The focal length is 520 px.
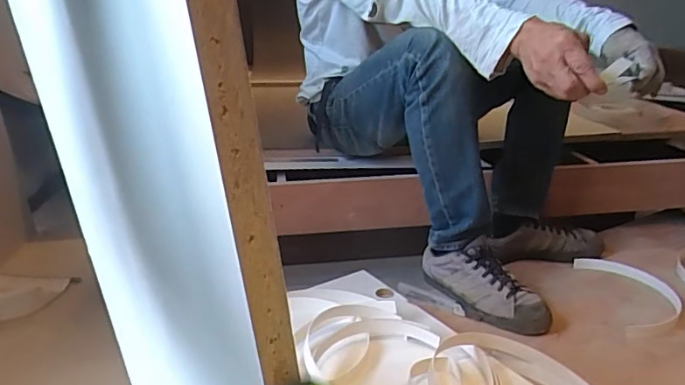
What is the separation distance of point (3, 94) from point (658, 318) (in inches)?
66.51

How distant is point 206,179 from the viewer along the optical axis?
0.705 feet

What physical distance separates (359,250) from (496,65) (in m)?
0.663

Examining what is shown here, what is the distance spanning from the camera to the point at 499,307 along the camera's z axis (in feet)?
2.855

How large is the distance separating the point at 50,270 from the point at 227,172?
133.5 centimetres

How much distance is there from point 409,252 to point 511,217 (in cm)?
30.9

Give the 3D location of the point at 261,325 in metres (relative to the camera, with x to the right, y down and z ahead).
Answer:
(-0.037, 0.061, 0.238)

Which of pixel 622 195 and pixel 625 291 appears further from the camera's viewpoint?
pixel 622 195

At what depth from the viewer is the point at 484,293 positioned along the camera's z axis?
0.895 meters

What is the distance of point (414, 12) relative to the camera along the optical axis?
2.643ft

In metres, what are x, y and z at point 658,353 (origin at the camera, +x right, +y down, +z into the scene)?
(0.474, 0.242, 0.782)

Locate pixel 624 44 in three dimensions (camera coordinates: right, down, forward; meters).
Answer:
(0.469, -0.247, 0.866)

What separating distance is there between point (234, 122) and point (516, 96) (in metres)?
0.972

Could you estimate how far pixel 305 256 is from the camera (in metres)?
1.299

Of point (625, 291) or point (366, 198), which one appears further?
point (366, 198)

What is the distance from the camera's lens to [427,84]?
80.8cm

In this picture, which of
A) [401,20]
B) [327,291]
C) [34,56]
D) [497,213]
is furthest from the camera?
[497,213]

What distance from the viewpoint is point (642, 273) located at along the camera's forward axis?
988 millimetres

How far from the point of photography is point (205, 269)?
10.16 inches

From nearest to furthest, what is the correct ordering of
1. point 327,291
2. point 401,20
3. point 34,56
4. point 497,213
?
1. point 34,56
2. point 401,20
3. point 327,291
4. point 497,213

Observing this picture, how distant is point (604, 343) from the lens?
0.811 meters

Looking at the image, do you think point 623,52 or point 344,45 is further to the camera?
point 344,45

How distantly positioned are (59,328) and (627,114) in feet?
4.750
